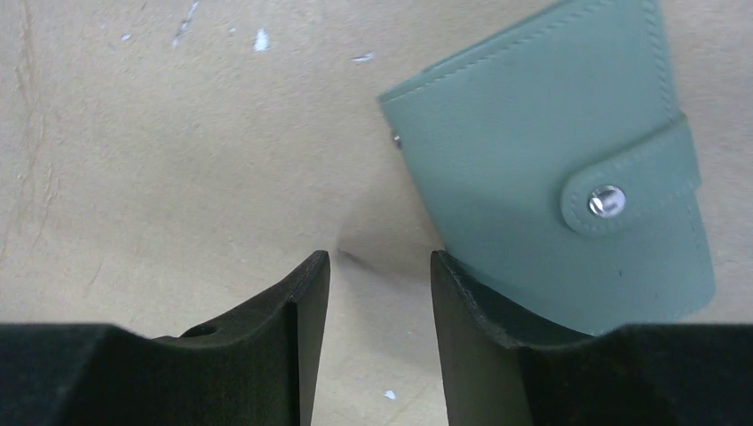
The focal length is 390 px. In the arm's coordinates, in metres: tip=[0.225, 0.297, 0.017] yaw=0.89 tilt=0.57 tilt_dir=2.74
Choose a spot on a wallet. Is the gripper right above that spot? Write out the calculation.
Wallet: at (540, 123)
Going straight down, the gripper lands at: (383, 249)
Gap right in the image ≈ 0.052 m
Gap up in the image ≈ 0.052 m
Image right, in the arm's axes = (cos(yaw), sin(yaw)) = (cos(0.89), sin(0.89)) = (0.629, 0.777)
Image up, in the arm's axes = (-sin(yaw), cos(yaw)) = (-0.777, 0.629)
Move = gap right × image right + gap up × image up = 0.052 × (0.629, 0.777) + 0.052 × (-0.777, 0.629) = (-0.008, 0.073) m
New position = tip + move = (0.225, 0.297) + (-0.008, 0.073) = (0.217, 0.370) m
Distance to move = √((-0.008)² + 0.073²) = 0.073 m
Lined up (within 0.02 m)? 0.073 ≥ 0.02, so no
